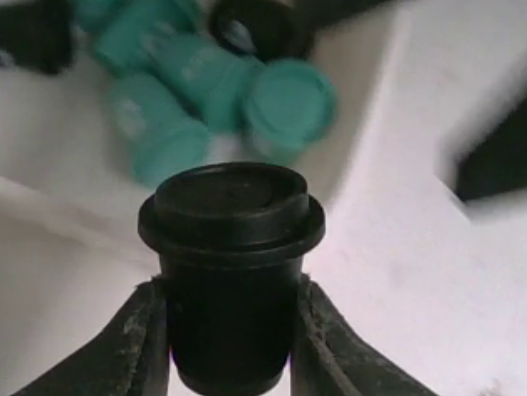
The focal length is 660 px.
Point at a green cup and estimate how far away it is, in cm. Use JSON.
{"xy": [210, 78], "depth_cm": 26.9}
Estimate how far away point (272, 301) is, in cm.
12.5
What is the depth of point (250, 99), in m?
0.26
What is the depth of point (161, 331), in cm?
12.7
